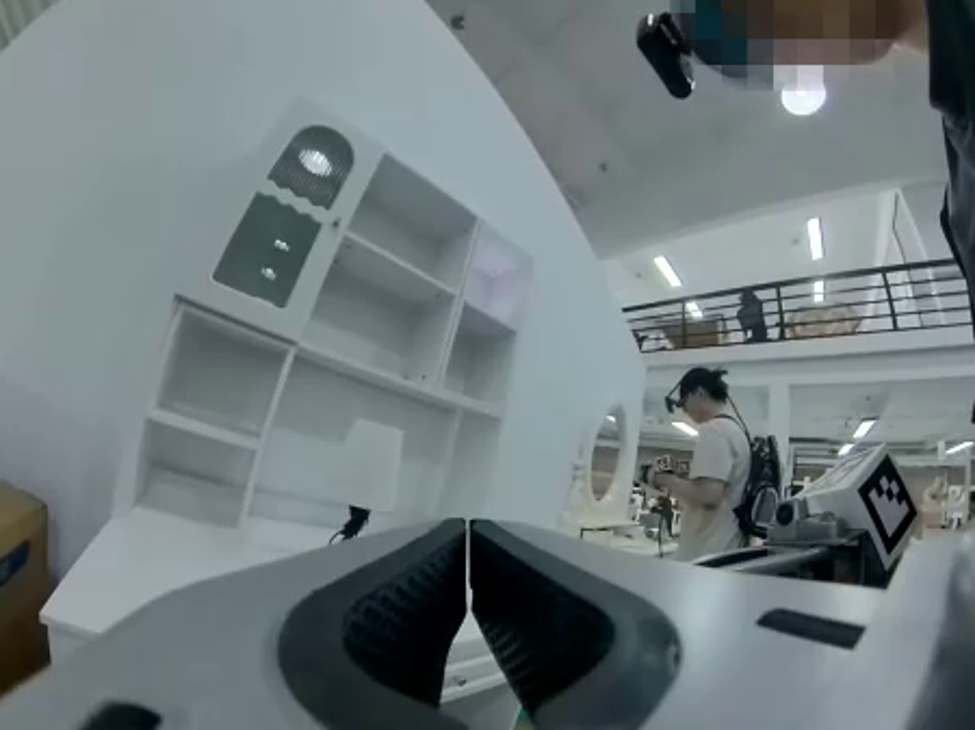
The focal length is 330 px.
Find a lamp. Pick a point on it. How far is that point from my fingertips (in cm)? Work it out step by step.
Where the fingertips would meet: at (486, 512), depth ≈ 11.0 cm
Lamp: at (369, 466), depth ≈ 63.2 cm
Forward = object depth − fingertip depth = 63.2 − 11.0 = 52.2 cm
Right of the fingertips ≈ -19.8 cm
Down from the fingertips ≈ 15.8 cm
Distance = √(forward² + right² + down²) = √(52.2² + (-19.8)² + 15.8²) = 58.0 cm
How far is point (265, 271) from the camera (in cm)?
66.5
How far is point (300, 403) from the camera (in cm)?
92.6
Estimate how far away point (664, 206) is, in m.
4.371
